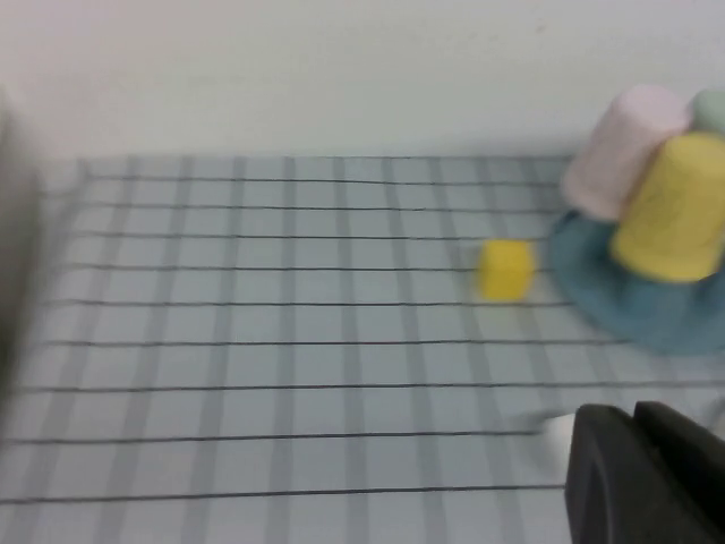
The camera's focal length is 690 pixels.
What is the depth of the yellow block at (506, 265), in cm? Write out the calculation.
Real size ≈ 5.4 cm
Edge pixels: (506, 240), (506, 299)
Size in pixels = 299 - 240 = 59 px
Distance = focal length × real size / size in pixels = 690 × 5.4 / 59 = 63.2 cm
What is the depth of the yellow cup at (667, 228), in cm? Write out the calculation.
Real size ≈ 11.0 cm
Edge pixels: (667, 141), (667, 281)
Size in pixels = 281 - 141 = 140 px
Distance = focal length × real size / size in pixels = 690 × 11.0 / 140 = 54.2 cm
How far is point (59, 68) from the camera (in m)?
0.662
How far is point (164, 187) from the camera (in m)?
0.698
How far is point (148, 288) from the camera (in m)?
0.589
